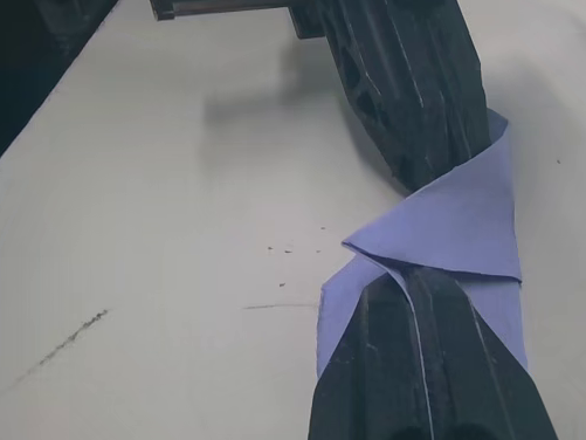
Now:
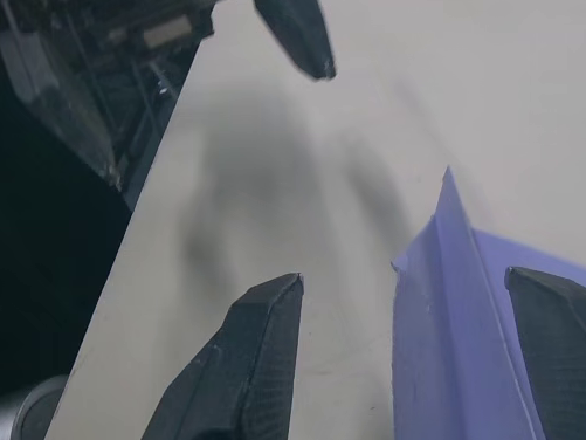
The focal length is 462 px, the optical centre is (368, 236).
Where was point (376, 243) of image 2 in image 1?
hidden
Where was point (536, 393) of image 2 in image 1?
on the gripper
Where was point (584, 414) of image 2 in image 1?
on the gripper
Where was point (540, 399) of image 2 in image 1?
on the gripper
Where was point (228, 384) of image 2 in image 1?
on the gripper
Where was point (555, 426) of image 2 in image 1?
on the gripper
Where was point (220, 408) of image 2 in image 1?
on the gripper
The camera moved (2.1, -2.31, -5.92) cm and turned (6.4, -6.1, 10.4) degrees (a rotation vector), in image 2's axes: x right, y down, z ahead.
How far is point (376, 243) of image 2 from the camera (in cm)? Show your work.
In image 1: hidden, so can't triangulate
Depth ≈ 19.2 cm
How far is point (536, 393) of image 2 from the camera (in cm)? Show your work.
In image 1: it moves with the camera, so can't triangulate
Depth ≈ 8.8 cm
